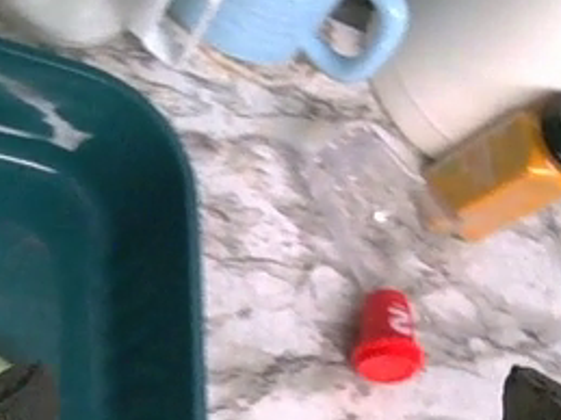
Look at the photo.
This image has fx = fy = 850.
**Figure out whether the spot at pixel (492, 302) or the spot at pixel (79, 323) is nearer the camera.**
the spot at pixel (79, 323)

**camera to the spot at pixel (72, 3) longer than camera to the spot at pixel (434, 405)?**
no

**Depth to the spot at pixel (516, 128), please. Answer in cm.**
~46.4 centimetres

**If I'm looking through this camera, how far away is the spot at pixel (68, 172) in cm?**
~37.6 centimetres

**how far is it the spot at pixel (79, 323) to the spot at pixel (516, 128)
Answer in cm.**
~25.6 centimetres

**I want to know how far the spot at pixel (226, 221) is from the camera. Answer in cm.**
~42.9 centimetres

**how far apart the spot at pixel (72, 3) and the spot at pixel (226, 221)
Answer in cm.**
~12.5 centimetres

